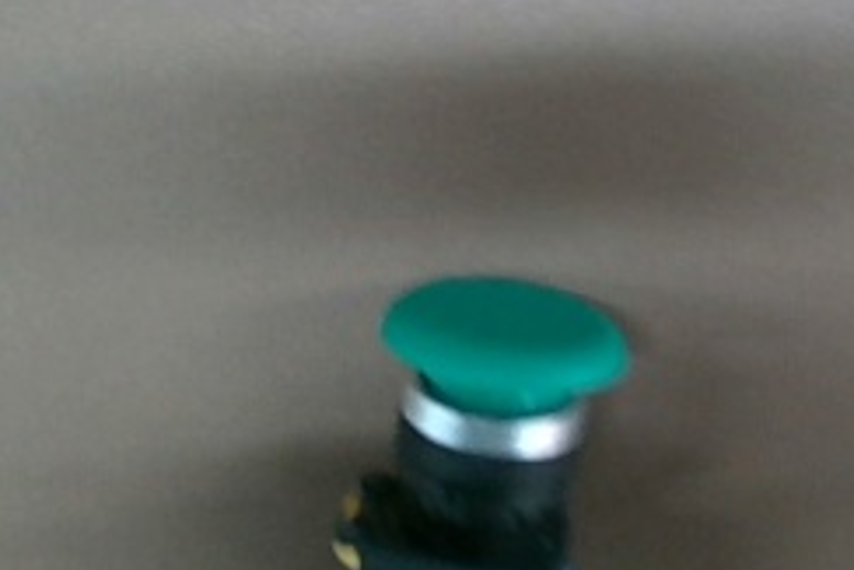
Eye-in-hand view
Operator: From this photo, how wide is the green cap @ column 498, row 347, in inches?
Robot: 1.4 inches.
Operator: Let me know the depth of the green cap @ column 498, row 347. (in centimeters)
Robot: 20.4 centimeters.
